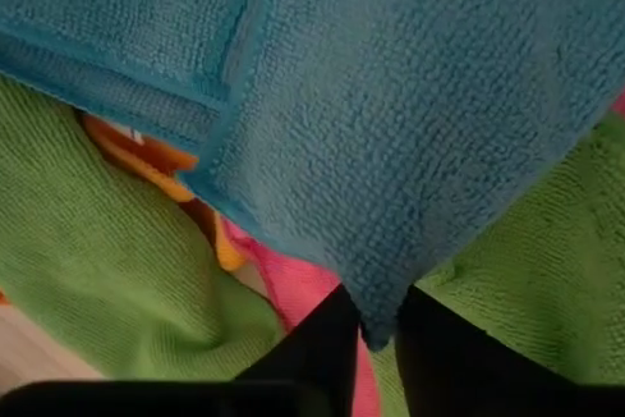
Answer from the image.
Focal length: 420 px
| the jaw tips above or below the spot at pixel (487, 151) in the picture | below |
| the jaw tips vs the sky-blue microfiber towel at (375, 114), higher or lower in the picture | lower |
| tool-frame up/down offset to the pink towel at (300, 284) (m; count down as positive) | 0.026 |
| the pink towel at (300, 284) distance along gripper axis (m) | 0.064 |
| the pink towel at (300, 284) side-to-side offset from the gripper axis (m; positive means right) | -0.030 |
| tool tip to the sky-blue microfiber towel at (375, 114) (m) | 0.050 |
